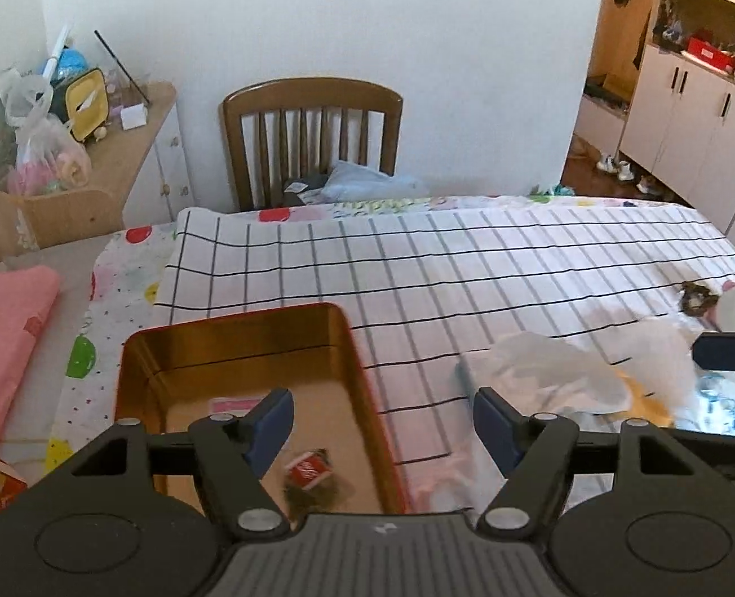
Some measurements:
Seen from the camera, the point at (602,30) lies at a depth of 2305 millimeters.
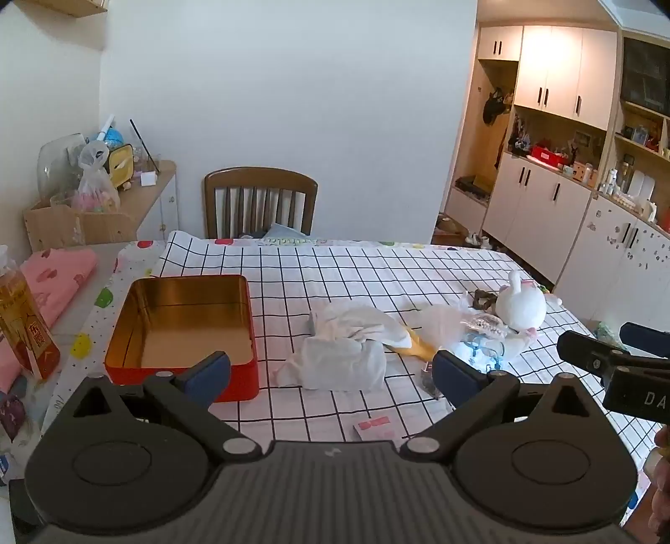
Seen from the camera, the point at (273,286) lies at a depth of 558 millimeters.
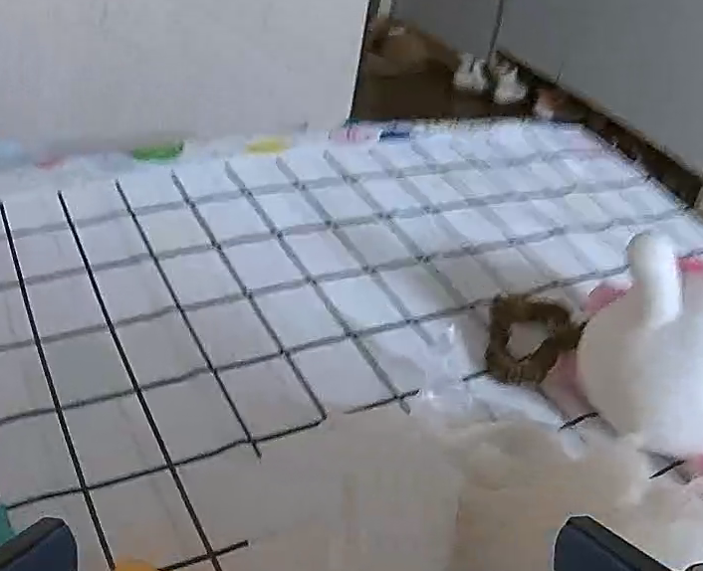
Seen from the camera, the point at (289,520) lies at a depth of 293 millimeters.
